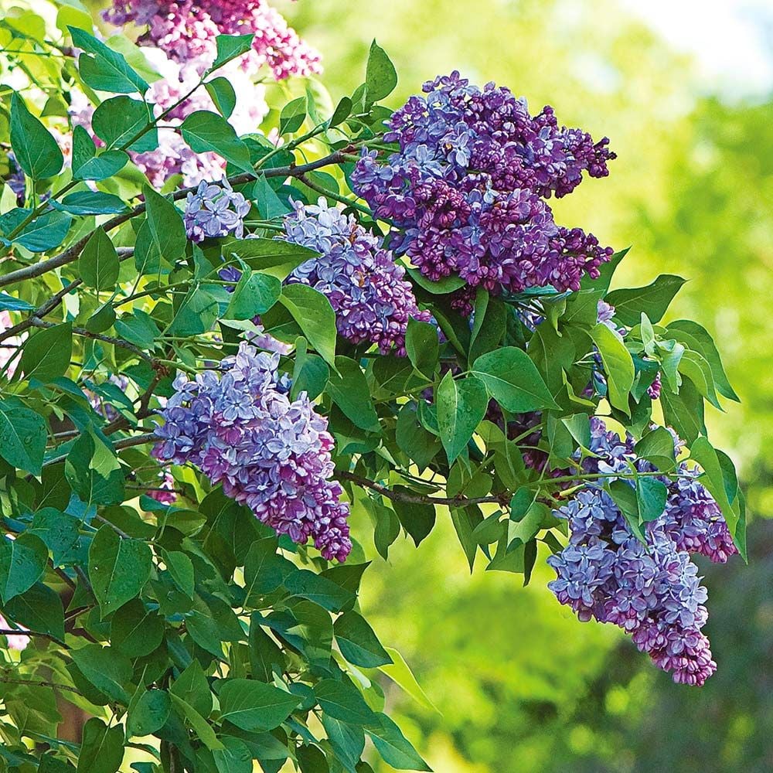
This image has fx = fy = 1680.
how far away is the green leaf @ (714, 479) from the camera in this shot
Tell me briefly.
Approximately 39.5 inches.
